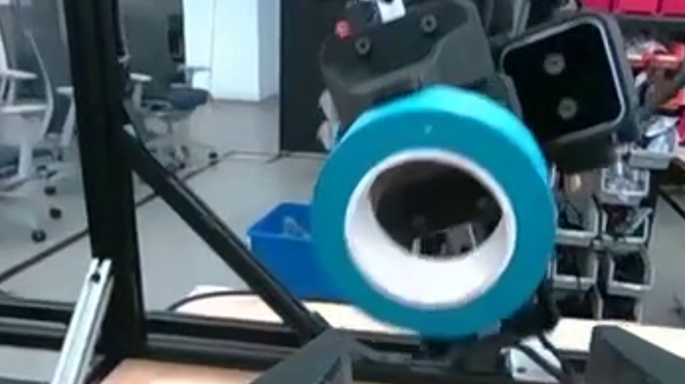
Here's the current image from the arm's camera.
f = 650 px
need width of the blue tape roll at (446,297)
6.1 centimeters
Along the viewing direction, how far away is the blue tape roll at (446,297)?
17.1 centimeters
